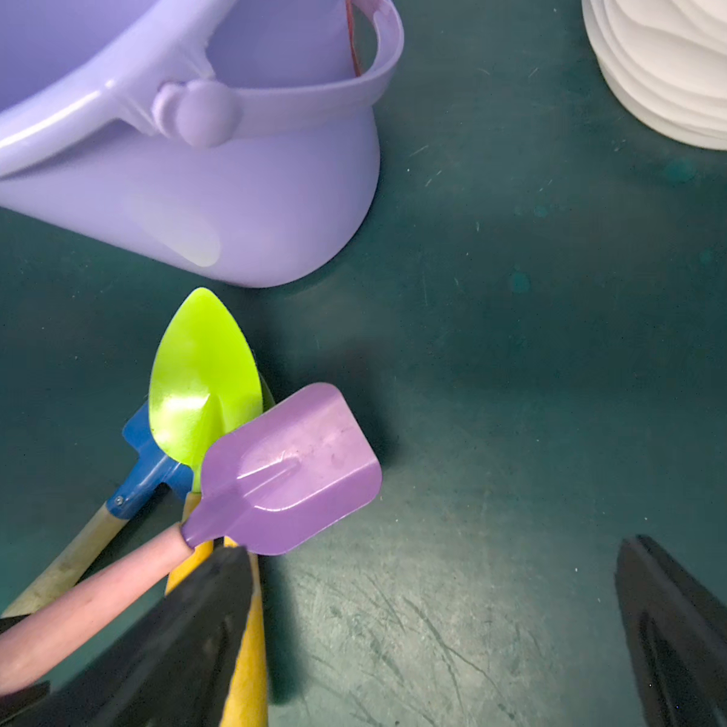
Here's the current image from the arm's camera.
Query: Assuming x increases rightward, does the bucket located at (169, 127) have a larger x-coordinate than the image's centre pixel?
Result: no
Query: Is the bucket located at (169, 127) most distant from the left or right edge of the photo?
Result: right
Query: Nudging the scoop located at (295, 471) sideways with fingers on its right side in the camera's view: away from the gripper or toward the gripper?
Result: away from the gripper
